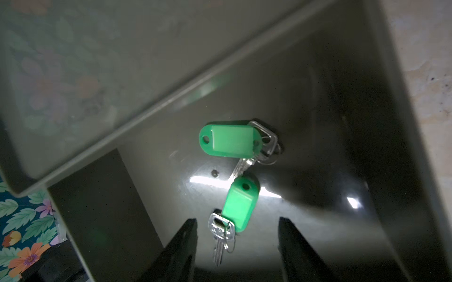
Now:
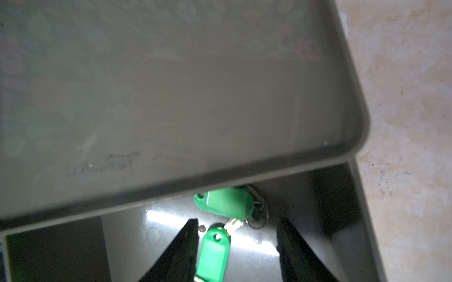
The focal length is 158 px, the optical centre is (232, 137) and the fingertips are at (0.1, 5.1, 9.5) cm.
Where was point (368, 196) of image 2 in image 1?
[423, 121]
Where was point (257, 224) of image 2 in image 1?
[268, 161]
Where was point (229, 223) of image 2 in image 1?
[240, 164]
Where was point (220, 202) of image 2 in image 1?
[226, 143]
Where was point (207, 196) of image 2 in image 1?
[212, 140]
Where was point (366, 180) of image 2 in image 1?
[421, 101]
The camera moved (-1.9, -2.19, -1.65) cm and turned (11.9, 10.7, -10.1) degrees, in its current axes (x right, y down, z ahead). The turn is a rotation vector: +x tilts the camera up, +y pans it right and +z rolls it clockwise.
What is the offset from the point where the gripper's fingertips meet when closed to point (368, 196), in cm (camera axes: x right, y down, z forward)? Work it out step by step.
Match in image 1: (423, 121)
Lens distortion: small, but non-square pixels can throw off triangulation
Depth ≈ 24.1 cm
Right of the camera ≈ 20.7 cm
Down from the camera ≈ 8.5 cm
From the fingertips = (right, down, depth) - fingertips = (20.7, 8.5, 24.1) - (0.1, 5.1, 9.5) = (20.6, 3.4, 14.6) cm
Between the fingers? no
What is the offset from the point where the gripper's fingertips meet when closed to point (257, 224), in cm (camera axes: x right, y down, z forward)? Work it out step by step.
Match in image 1: (268, 161)
Lens distortion: small
Corrected for the turn = (268, 161) rotated by (-11.9, -10.7, 10.1) degrees = (231, 199)
Shift in x = 231 - 257 = -26 px
Pixels from centre = 231 - 232 = -1 px
Depth = (focal length × move right - pixels from centre × move ahead) / shift = (158 × (-1.9) - (-1) × (-1.65)) / (-26) = (-300.2 - 1.65) / (-26) = -301.85 / (-26) = 11.6 cm
Right of the camera ≈ 1.8 cm
Down from the camera ≈ 6.0 cm
From the fingertips = (right, down, depth) - fingertips = (1.8, 6.0, 11.6) - (0.1, 5.1, 9.5) = (1.7, 0.9, 2.1) cm
Between the fingers? maybe
